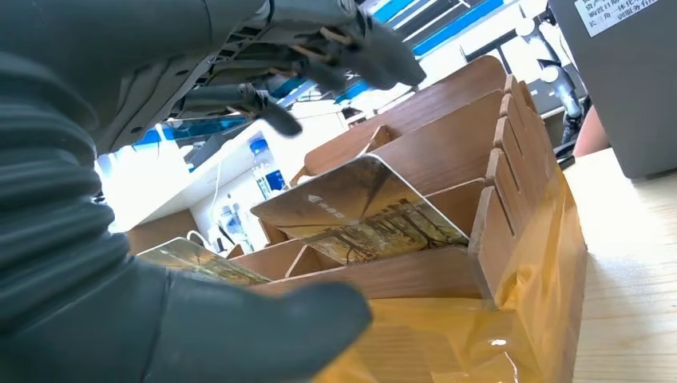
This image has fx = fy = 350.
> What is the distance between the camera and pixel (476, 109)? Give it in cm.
The depth is 18.0 cm.
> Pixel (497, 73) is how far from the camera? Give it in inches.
Looks like 8.0 in.
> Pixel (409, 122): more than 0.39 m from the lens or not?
nope
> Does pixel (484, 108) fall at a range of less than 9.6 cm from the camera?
nope
